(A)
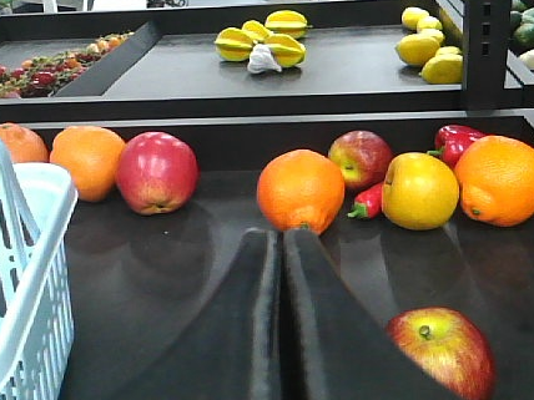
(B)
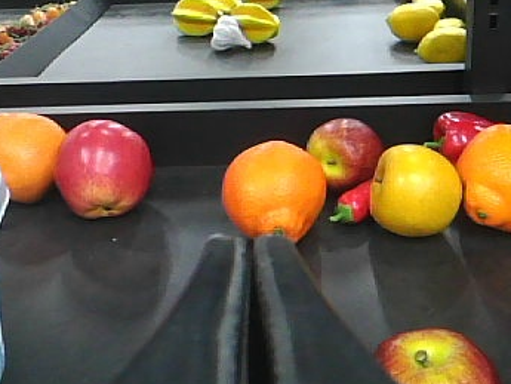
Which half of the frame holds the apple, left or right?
right

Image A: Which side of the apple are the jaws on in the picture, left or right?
left

